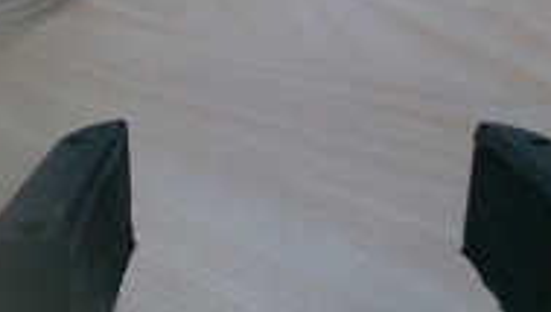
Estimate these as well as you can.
How far apart are pixel (464,193) and pixel (234,74) in real space, point to point in inches? Round it. -> approx 3 inches
Which has the lower depth value, pixel (435,115) or pixel (4,83)? -> Pixel (435,115) is in front.
Which one is farther, camera-wise: pixel (234,74) or pixel (281,190)? -> Pixel (234,74), it's more distant.
Of pixel (53,164) and pixel (464,193), which one is farther from the camera? -> The farther one is pixel (464,193).
What depth does the camera see pixel (441,68) at in inches? Round it. -> Roughly 7 inches.
Between pixel (53,164) and pixel (281,190), what's the distance in inches? Round it. -> ~4 inches
